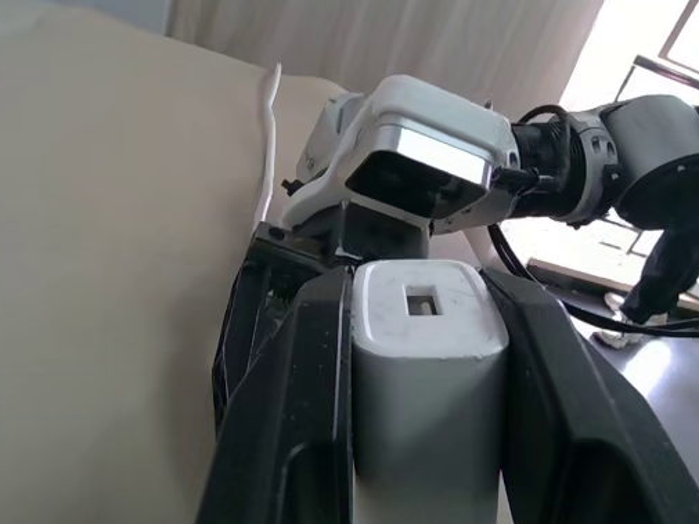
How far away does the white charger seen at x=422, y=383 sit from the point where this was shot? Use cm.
Maybe 7.3 cm.

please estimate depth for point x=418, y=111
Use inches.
Roughly 6.4 in.

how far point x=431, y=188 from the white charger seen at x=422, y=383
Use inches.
I get 4.4 in.

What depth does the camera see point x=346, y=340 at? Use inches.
Maybe 2.9 in.

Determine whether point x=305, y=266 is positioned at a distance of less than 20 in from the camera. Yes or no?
yes

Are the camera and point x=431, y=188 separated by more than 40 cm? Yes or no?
no

